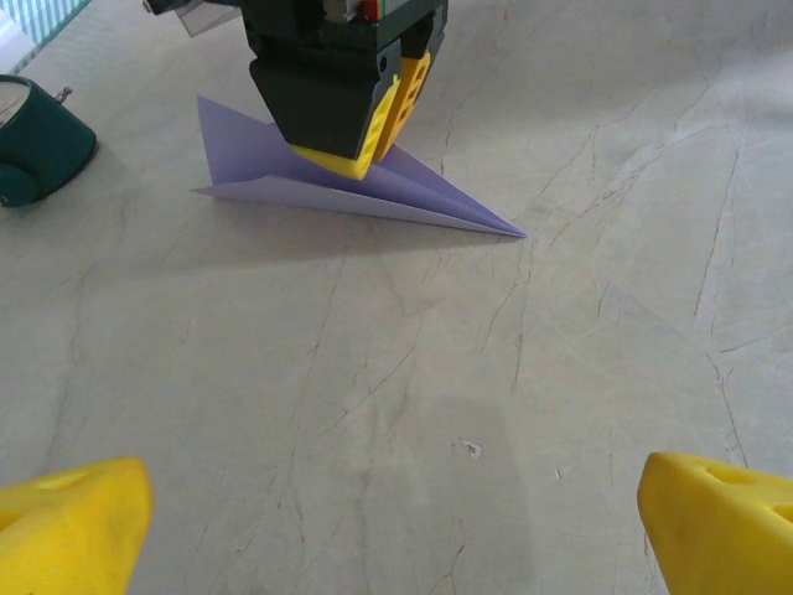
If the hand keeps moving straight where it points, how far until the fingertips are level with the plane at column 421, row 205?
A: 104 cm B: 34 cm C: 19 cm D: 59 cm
C
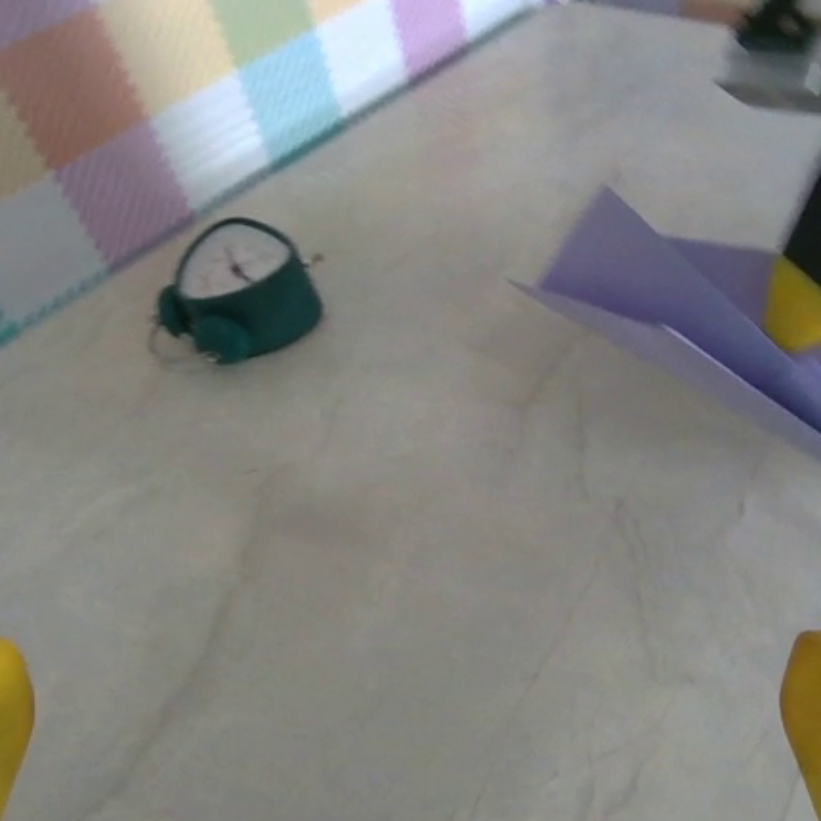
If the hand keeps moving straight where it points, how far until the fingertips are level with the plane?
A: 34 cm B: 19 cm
B
